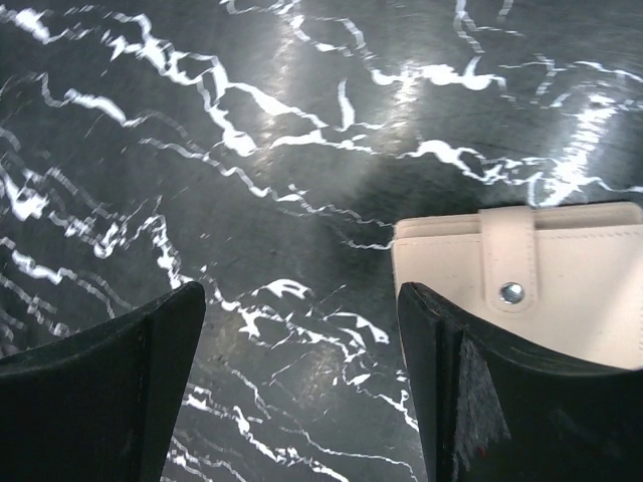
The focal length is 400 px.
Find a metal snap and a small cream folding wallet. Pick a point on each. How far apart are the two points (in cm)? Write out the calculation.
Metal snap: pixel (512, 293), depth ≈ 17.3 cm
Small cream folding wallet: pixel (553, 275), depth ≈ 16.7 cm
Offset in the image plane ≈ 1.7 cm
Depth offset = 17.3 − 16.7 = 0.6 cm
Distance = √(offset in the image plane² + depth offset²) = √(1.7² + 0.6²) = 1.8 cm
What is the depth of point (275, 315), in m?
0.244
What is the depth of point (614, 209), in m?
0.164
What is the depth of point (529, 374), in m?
0.061
